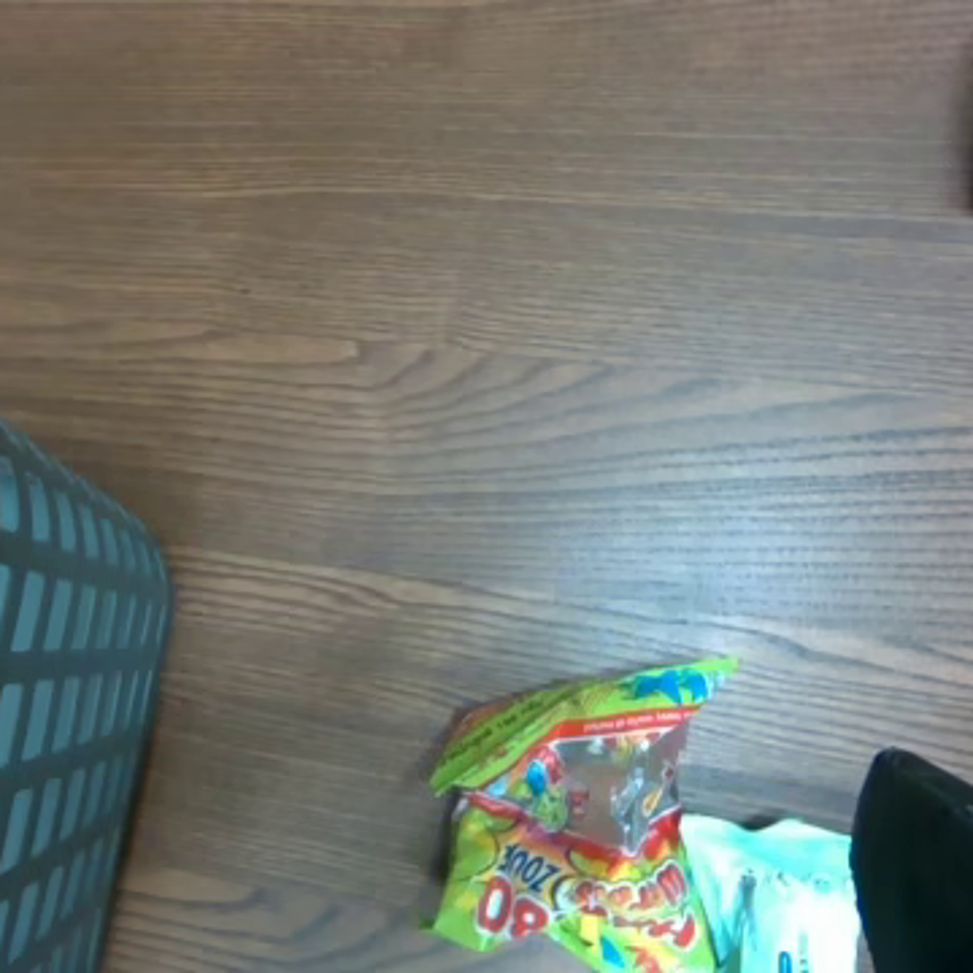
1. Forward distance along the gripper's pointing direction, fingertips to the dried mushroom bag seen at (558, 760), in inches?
8.7in
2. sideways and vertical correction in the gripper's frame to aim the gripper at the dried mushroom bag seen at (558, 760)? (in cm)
right 7.8cm, down 20.4cm
